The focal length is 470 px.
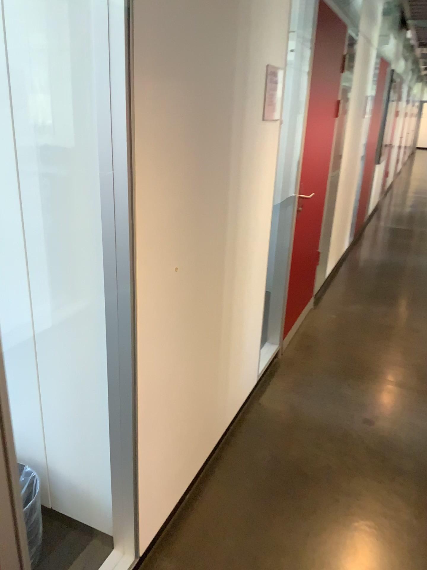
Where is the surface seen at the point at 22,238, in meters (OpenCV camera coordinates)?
(-0.59, -0.13, 1.47)

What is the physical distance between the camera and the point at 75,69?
1.21 meters

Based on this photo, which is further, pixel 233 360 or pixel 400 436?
pixel 400 436

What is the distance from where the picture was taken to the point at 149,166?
1.23 meters

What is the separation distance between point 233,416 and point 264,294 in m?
0.68

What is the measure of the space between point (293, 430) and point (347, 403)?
42 centimetres

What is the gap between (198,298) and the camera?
1696 millimetres

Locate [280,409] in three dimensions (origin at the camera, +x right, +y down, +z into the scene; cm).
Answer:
(37, 72, 259)

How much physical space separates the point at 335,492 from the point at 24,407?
4.40 feet

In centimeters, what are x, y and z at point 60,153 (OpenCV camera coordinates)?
(-42, -34, 130)

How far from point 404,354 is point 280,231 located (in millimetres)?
1292

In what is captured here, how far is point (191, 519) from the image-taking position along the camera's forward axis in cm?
188

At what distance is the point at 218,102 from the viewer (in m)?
1.57

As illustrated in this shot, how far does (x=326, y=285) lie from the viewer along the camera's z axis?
4379 mm

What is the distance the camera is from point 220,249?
180 centimetres

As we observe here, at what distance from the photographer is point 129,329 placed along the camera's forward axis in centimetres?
129

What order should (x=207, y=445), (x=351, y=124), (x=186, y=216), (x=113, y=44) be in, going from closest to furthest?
(x=113, y=44), (x=186, y=216), (x=207, y=445), (x=351, y=124)

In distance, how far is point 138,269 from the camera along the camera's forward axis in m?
1.27

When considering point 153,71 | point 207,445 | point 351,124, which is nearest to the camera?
point 153,71

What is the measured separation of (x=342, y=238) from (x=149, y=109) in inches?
145

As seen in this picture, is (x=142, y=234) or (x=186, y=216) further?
(x=186, y=216)

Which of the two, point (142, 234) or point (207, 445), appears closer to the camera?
point (142, 234)

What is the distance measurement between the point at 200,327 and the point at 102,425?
1.59 ft
